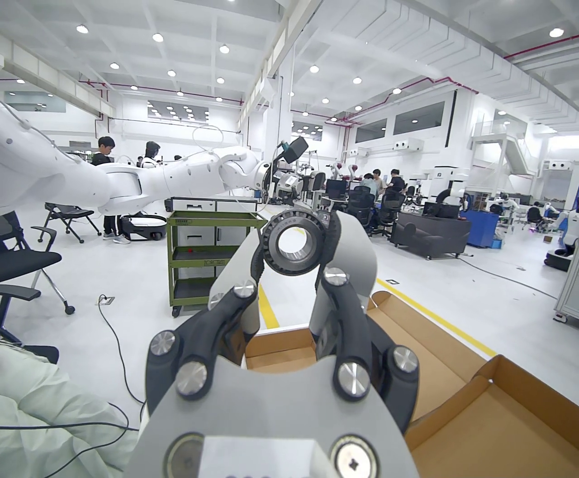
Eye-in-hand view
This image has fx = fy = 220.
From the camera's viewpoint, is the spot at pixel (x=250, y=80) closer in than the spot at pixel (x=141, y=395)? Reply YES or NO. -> NO
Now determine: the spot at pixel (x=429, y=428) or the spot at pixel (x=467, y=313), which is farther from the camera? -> the spot at pixel (x=467, y=313)
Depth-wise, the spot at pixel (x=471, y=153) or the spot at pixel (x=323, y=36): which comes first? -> the spot at pixel (x=323, y=36)
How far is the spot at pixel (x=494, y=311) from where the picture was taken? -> 1.87 meters
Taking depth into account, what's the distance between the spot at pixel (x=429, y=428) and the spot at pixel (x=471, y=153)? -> 7.24 meters
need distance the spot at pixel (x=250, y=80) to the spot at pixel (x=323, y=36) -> 2.95 meters
